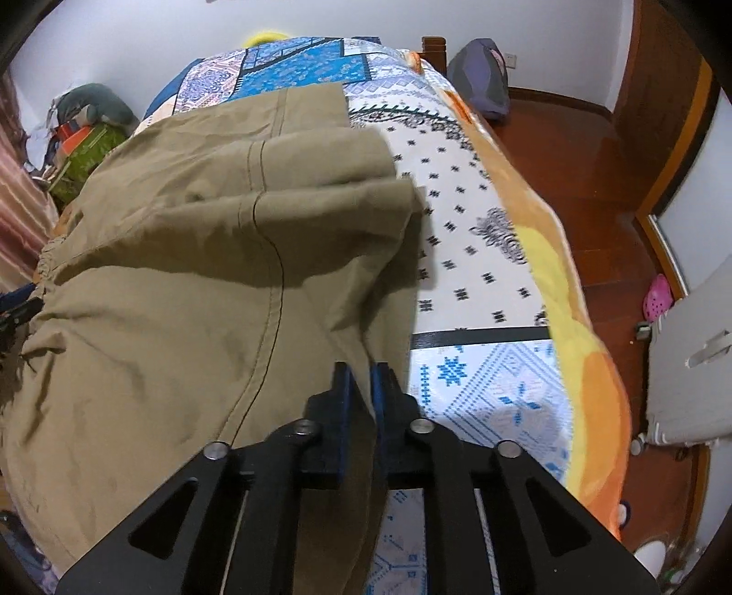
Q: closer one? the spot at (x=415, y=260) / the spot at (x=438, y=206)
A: The closer one is the spot at (x=415, y=260).
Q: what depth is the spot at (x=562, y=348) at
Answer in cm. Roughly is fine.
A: That's 12 cm.
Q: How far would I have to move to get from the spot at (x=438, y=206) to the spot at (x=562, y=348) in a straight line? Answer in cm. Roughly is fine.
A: That's roughly 11 cm.
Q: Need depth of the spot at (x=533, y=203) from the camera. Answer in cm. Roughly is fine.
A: Close to 19 cm.
